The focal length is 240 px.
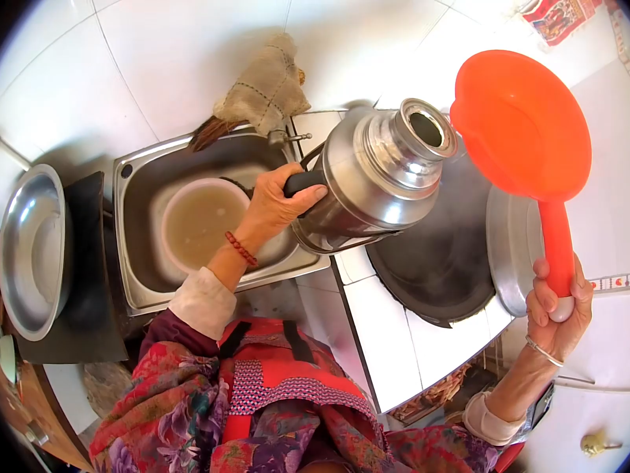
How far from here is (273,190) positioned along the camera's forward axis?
10.30 inches

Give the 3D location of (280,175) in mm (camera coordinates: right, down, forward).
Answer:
(-39, -67, 262)

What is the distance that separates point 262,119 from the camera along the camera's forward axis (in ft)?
0.882

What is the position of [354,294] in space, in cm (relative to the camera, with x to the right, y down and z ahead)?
(8.7, 12.9, 52.6)

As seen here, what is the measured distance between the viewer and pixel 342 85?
1.752 feet

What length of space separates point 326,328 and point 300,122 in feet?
2.199

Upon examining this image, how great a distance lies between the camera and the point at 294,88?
286 mm

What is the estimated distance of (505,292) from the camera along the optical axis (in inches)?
23.80

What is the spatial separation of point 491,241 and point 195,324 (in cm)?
79.2

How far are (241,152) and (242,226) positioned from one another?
454mm

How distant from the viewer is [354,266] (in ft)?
1.765

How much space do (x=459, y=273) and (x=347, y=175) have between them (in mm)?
488

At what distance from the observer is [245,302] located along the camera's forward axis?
1140 millimetres

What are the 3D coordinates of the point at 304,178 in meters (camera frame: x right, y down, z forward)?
(-0.012, -0.064, 0.264)

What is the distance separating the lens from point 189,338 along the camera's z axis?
244 mm

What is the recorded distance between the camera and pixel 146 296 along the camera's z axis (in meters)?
0.429
